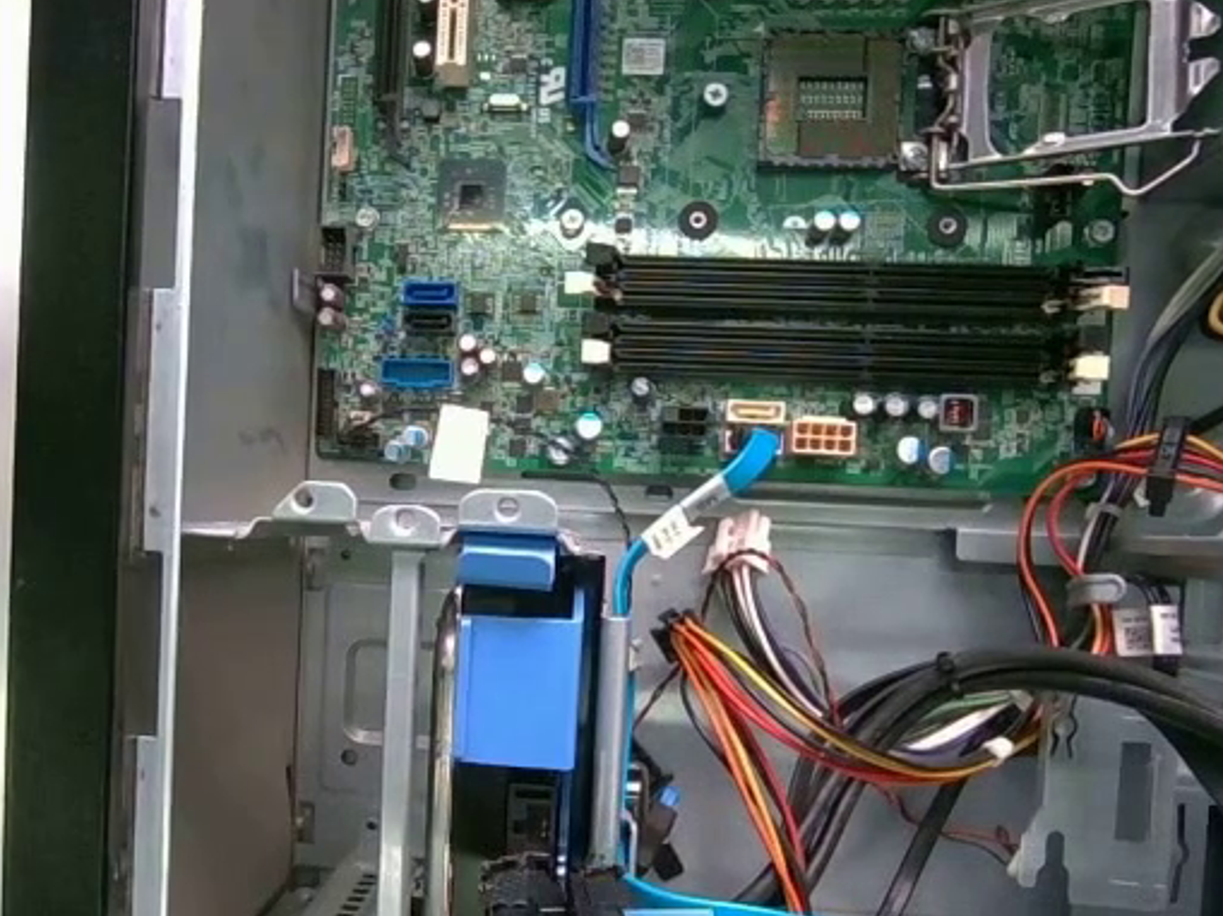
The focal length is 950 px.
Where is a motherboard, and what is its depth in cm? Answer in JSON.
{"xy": [640, 222], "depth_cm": 30.3}
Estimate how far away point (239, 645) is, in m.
0.269
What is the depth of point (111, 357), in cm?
15.8
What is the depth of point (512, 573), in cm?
16.3
